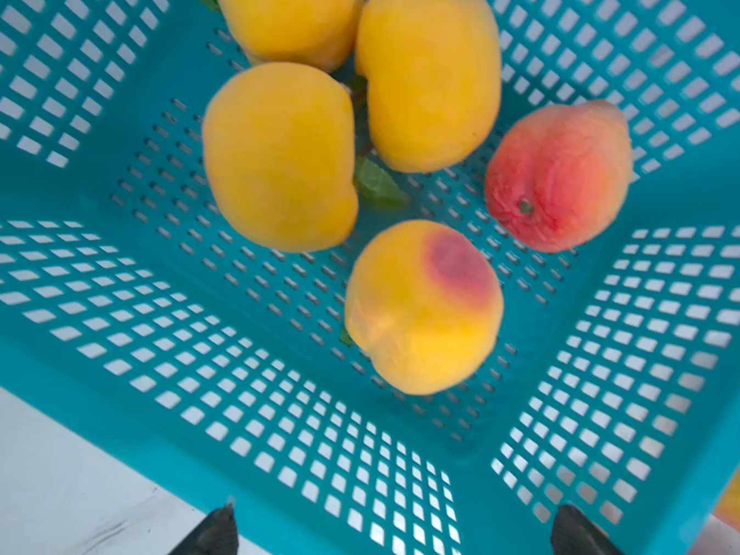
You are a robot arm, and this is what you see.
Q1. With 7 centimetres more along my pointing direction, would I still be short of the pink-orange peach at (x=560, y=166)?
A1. yes

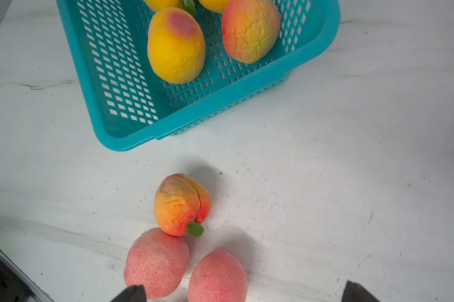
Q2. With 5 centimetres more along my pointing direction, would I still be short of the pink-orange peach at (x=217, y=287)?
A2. yes

